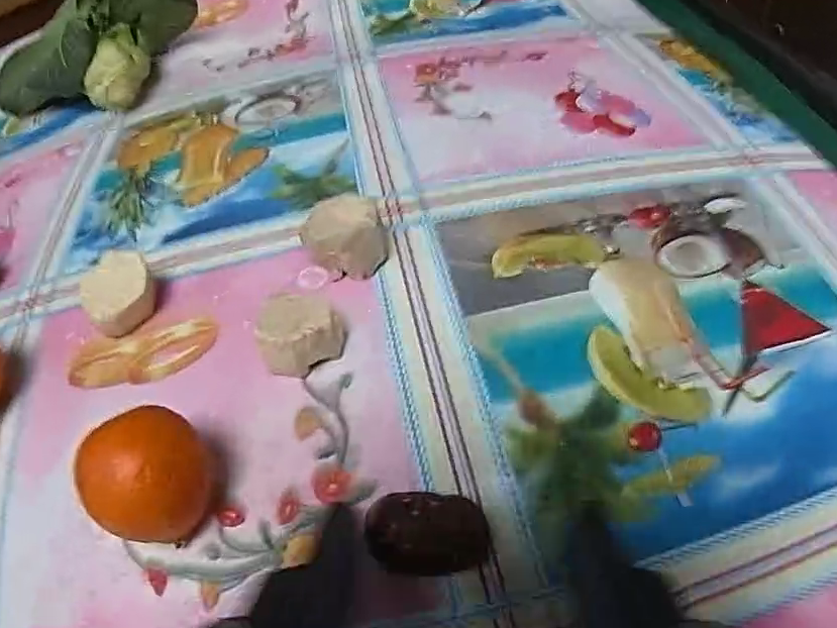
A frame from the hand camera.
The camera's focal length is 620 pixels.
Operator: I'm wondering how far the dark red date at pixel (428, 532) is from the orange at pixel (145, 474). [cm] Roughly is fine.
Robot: 6 centimeters
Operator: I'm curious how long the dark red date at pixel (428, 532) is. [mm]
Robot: 25 millimeters
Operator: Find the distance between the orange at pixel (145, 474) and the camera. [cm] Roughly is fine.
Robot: 12 centimeters
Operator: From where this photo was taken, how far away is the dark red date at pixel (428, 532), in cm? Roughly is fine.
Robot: 12 centimeters
